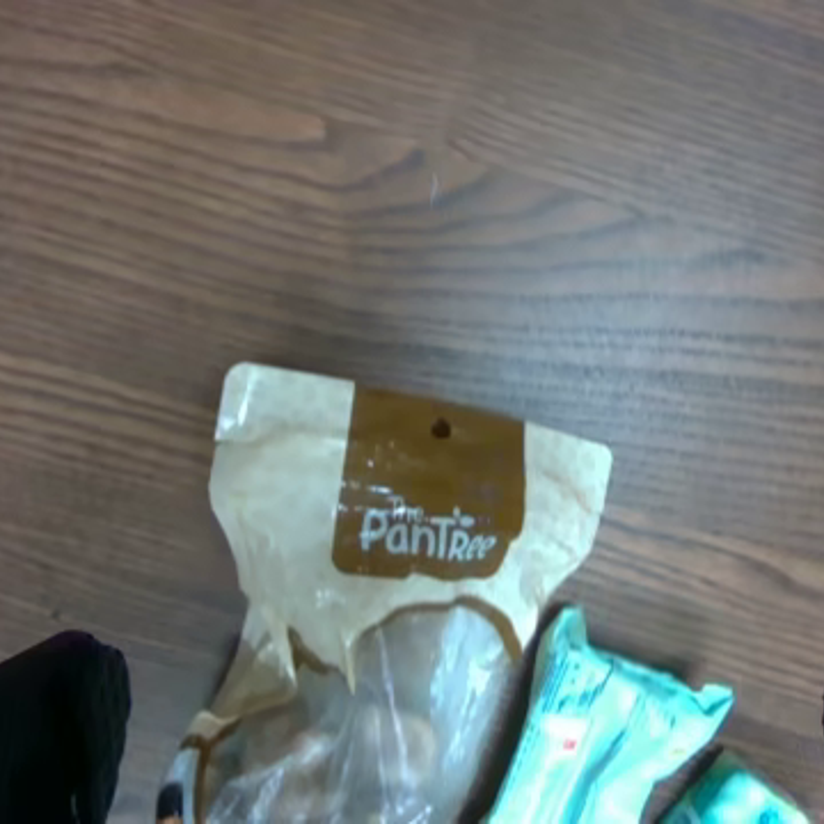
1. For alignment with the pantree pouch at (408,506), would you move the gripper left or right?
Going by the photo, left.
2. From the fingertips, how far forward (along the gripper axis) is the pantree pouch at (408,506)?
14.3 cm forward.
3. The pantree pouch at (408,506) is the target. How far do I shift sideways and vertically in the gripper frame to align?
It's 2.0 cm left and 6.8 cm down.
